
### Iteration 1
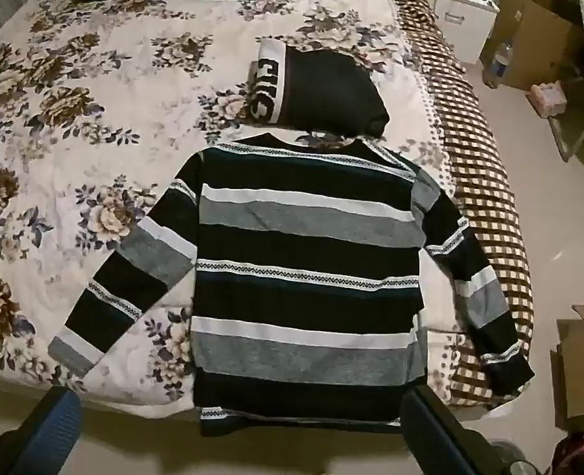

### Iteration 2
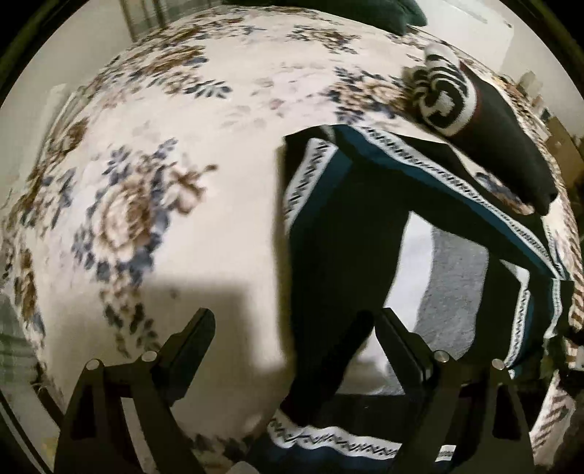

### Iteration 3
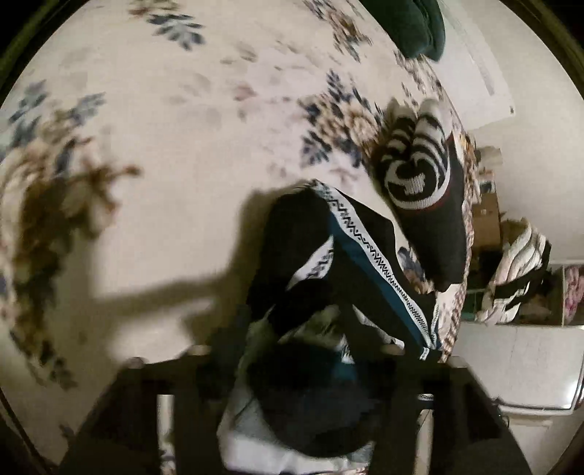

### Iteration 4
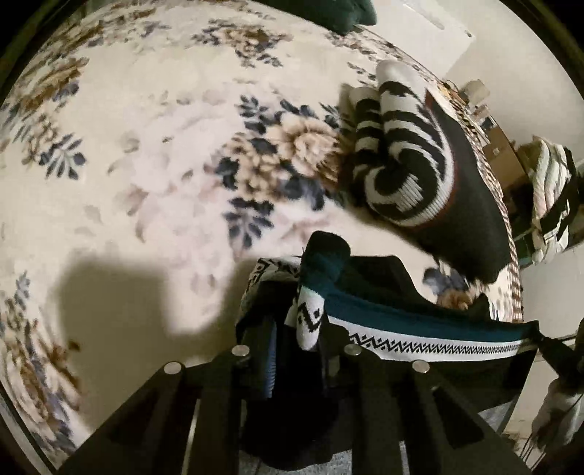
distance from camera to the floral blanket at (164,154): 6.0 inches
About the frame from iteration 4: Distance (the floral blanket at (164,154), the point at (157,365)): 6.3 inches
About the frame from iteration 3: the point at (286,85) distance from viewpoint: 7.6 inches
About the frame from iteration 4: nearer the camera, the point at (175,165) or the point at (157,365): the point at (157,365)
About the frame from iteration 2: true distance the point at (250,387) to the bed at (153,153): 10.4 inches
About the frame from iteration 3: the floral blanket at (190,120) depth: 5.6 inches
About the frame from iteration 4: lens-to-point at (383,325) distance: 5.1 inches
